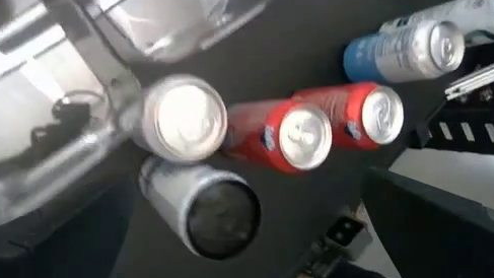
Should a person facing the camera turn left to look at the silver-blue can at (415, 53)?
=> yes
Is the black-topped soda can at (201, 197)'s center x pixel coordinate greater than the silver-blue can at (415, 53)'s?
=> no
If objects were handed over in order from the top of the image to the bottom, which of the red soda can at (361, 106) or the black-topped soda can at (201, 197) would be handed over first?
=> the red soda can
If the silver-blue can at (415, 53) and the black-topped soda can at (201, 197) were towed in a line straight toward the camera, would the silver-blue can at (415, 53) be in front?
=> no
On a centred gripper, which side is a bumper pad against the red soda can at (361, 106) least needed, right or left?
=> left
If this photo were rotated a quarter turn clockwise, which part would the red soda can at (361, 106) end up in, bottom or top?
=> bottom
